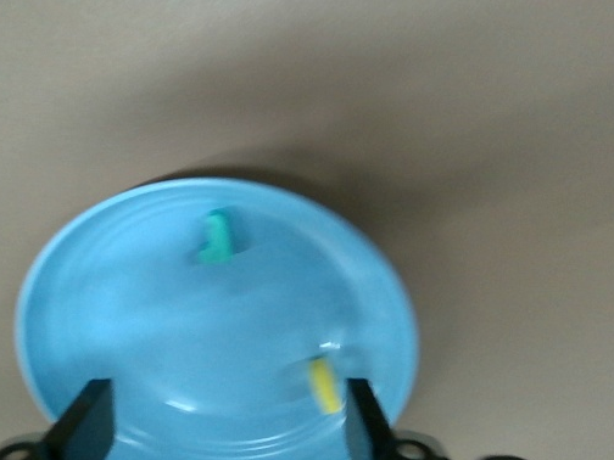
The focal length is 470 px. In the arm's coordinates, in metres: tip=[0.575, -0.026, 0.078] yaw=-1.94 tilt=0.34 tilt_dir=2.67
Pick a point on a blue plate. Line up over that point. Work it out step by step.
Blue plate: pixel (197, 291)
Spot straight below the gripper: (244, 275)
Gap right in the picture ≈ -0.024 m
Gap up in the picture ≈ -0.009 m
Picture right, in the arm's axes = (cos(yaw), sin(yaw)) = (cos(-1.94), sin(-1.94)) = (-0.361, -0.933)
Picture up, in the arm's axes = (-sin(yaw), cos(yaw)) = (0.933, -0.361)
Move = gap right × picture right + gap up × picture up = -0.024 × (-0.361, -0.933) + (-0.009) × (0.933, -0.361) = (0.000, 0.026) m
New position = tip + move = (0.575, -0.026) + (0.000, 0.026) = (0.575, 0.000) m
Length of the move = √(0.000² + 0.026²) = 0.026 m
Already lined up (within 0.02 m)? 0.026 ≥ 0.02, so no
